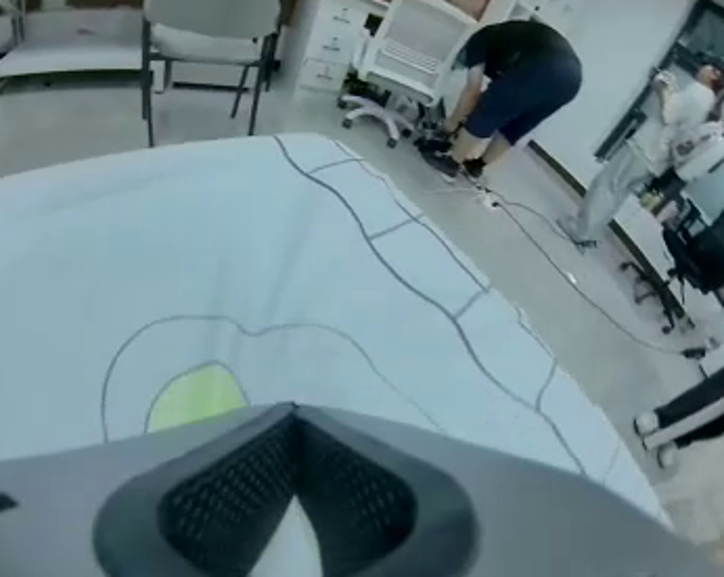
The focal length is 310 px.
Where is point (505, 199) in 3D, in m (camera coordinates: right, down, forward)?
(0.960, -0.565, 2.007)

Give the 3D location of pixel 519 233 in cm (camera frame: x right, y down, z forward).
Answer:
(93.9, -30.9, 180.6)

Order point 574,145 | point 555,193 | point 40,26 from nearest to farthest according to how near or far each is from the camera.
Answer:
point 40,26
point 555,193
point 574,145

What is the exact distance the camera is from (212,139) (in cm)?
121.4

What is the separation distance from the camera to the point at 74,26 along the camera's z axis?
1.03 metres

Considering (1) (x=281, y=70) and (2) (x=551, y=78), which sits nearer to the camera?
(2) (x=551, y=78)

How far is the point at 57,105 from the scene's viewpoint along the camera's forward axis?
0.94 m

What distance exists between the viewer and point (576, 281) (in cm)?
176.9

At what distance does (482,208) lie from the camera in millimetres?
1780

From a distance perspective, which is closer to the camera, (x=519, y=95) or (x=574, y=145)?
(x=519, y=95)

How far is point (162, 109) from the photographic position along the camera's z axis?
3.965 feet

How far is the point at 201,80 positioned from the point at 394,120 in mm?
1236

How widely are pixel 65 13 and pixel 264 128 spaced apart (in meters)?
1.56

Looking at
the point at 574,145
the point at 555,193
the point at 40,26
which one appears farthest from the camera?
the point at 574,145

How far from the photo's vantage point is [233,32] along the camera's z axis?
762mm

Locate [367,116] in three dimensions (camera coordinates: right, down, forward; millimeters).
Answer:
(67, -1168, 1979)

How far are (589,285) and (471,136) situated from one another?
1.15 meters

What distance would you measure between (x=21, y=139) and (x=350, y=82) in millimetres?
2054

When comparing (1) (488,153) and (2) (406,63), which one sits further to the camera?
(1) (488,153)

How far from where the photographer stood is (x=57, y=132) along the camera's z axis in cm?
86.3

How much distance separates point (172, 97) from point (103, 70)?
1.942 ft

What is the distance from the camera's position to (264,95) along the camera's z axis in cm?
165.9

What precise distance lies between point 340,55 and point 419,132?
0.74m
